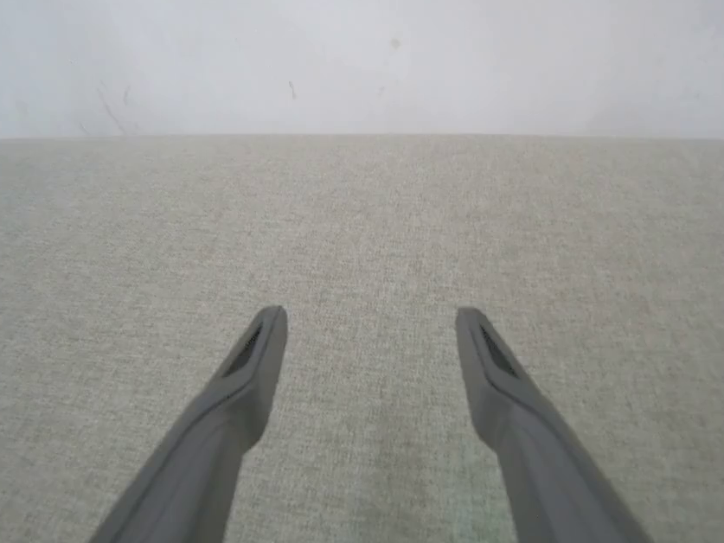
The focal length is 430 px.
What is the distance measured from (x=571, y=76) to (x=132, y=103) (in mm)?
526

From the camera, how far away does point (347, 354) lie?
15.7 cm

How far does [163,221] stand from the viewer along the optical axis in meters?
0.238

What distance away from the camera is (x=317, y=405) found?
14.2 cm

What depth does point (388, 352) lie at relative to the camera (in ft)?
0.514

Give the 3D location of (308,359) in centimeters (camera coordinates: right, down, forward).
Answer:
(-2.0, 3.2, 15.7)

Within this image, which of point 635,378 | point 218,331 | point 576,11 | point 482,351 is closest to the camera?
point 482,351

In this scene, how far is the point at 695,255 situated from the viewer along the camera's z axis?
191mm

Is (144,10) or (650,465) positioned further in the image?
(144,10)

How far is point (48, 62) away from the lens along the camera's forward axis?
53.4cm

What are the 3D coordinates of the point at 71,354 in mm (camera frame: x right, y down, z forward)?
(-113, 32, 167)

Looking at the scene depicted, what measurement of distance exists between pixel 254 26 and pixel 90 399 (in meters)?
0.432

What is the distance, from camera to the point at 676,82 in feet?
1.325

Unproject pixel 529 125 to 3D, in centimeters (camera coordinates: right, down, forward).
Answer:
(18.5, -16.1, 46.2)

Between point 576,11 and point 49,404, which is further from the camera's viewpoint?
point 576,11

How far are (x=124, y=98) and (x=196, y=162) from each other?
33.1 centimetres

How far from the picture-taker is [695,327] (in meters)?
0.157

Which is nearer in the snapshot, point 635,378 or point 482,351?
point 482,351

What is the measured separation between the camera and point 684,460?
0.397ft

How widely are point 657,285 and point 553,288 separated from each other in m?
0.045

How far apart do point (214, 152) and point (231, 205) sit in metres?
0.103

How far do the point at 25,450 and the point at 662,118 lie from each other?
1.834ft

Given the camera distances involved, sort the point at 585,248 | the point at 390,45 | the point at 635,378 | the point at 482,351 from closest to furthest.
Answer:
the point at 482,351
the point at 635,378
the point at 585,248
the point at 390,45
